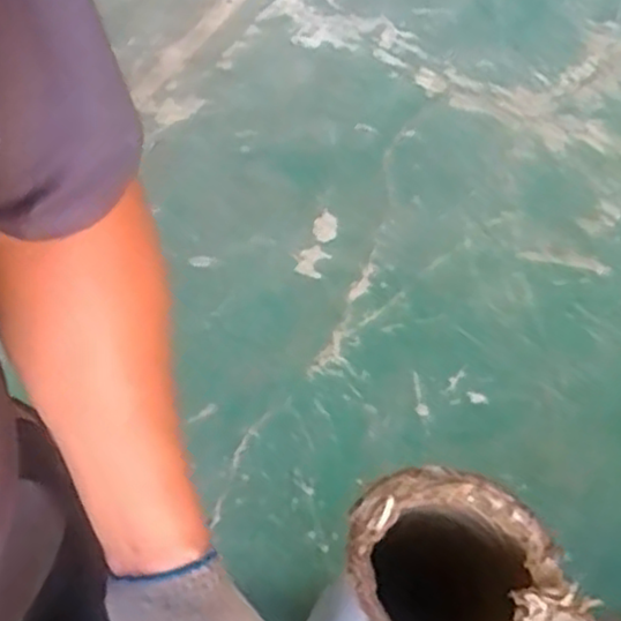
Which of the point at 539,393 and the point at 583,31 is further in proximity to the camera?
the point at 583,31

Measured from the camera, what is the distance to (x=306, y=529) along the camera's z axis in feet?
4.758

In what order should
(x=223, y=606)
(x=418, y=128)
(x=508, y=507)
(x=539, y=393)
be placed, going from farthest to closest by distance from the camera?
(x=418, y=128) > (x=539, y=393) > (x=223, y=606) > (x=508, y=507)

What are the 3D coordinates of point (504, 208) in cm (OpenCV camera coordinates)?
(41.3, -22.0, 178.7)

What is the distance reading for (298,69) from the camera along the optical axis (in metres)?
1.920

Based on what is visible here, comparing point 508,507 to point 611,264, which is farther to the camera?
point 611,264

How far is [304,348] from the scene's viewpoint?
1.611 meters

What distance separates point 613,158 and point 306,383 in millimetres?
886

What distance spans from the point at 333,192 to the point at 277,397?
1.598 ft

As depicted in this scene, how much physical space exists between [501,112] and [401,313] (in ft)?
1.998

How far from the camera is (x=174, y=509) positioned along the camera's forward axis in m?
0.447

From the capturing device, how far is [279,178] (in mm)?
1755

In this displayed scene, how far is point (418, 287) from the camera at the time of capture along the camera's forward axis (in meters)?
1.692

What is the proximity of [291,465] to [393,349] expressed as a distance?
30.2cm

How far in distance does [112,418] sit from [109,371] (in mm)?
27

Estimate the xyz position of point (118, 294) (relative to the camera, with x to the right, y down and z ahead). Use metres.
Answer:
(-0.107, -0.009, 0.440)

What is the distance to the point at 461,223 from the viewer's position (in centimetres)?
177.8

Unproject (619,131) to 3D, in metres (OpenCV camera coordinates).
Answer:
(0.691, -0.407, 1.904)

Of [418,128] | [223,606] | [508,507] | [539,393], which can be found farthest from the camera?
[418,128]

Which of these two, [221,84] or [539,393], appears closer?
[539,393]

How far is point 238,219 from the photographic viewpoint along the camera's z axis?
169.2 centimetres

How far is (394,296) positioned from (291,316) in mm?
217

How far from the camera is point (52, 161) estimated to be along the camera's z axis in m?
0.371
